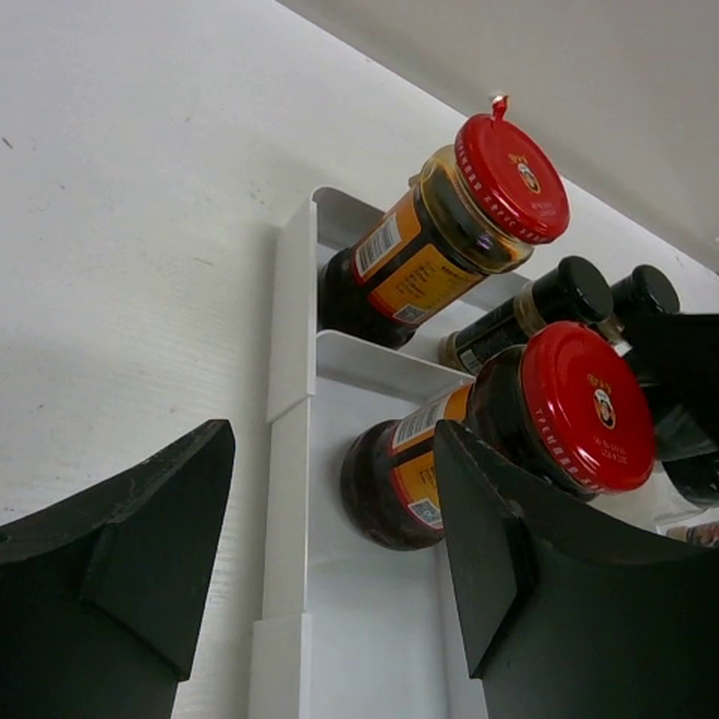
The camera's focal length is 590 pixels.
The left-right offset of the white divided tray at pixel (355, 635) with respect to the end effector is 0.7 cm to the right.
Measured at the fingertips, my distance to the yellow label at pixel (429, 280) is 15.2 cm.
Distance from the claw tips to the black lid at pixel (572, 291) is estimated at 20.8 cm.
